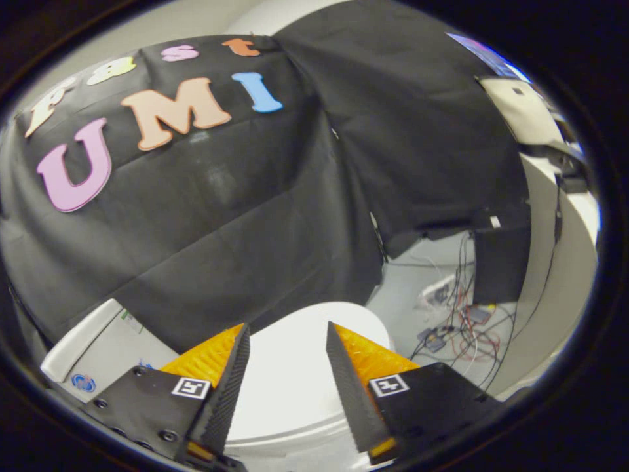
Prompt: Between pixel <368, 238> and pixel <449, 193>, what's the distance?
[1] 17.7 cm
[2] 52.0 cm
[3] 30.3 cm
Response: [2] 52.0 cm

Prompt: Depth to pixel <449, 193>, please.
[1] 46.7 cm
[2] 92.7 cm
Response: [2] 92.7 cm

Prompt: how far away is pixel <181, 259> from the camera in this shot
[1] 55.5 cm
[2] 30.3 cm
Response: [1] 55.5 cm

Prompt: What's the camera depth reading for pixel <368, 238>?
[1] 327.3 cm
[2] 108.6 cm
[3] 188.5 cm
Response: [2] 108.6 cm

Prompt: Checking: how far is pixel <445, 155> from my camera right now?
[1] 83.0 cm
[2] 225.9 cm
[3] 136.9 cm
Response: [1] 83.0 cm

